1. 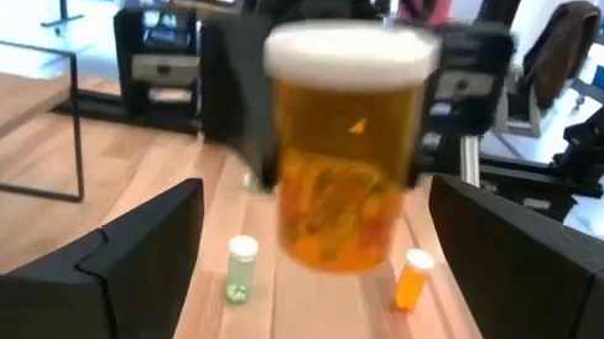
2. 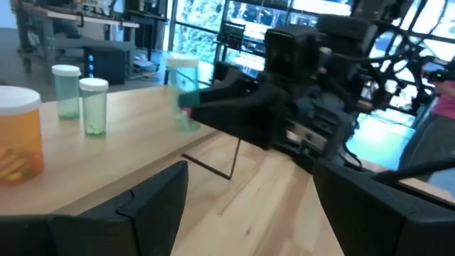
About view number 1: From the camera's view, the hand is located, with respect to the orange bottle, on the left.
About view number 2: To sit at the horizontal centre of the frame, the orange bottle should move right.
